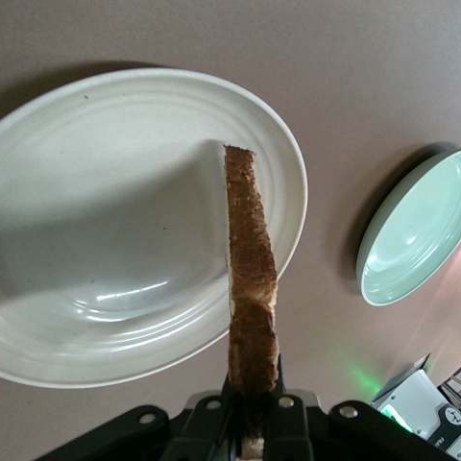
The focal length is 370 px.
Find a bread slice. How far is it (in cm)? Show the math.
Pixel: (254, 345)
Edge pixels: (229, 273), (276, 273)
Apparent span = 276 - 229 = 47 px
True span ~ 1.8 cm
Distance = focal length * true span / apparent span = 370 * 1.8 / 47 = 14.2 cm
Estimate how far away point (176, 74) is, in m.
0.164
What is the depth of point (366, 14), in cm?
23.4
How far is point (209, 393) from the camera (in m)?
0.126
